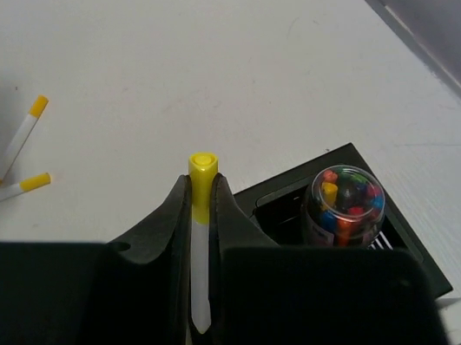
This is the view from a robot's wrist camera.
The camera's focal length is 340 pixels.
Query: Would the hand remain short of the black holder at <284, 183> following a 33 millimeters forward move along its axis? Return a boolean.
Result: true
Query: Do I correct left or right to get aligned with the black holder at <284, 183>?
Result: right
